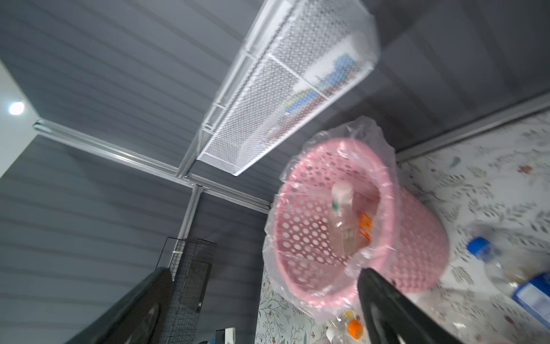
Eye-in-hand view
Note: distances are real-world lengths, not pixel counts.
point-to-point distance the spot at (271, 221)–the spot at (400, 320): 38.7 cm.
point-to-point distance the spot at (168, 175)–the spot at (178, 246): 27.7 cm.
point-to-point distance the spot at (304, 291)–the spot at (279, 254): 9.8 cm.
